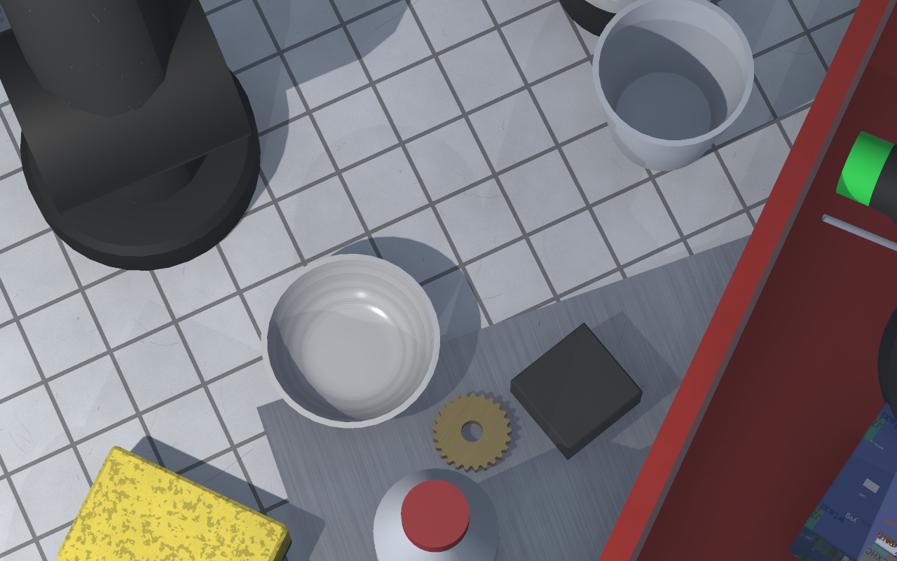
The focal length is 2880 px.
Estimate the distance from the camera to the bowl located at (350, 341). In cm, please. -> approximately 142 centimetres
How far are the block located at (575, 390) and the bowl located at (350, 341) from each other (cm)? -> approximately 12 centimetres
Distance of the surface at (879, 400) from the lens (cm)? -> approximately 141 centimetres
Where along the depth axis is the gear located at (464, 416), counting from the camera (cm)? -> approximately 140 centimetres
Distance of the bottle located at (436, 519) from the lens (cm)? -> approximately 126 centimetres
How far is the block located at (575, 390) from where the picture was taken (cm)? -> approximately 139 centimetres
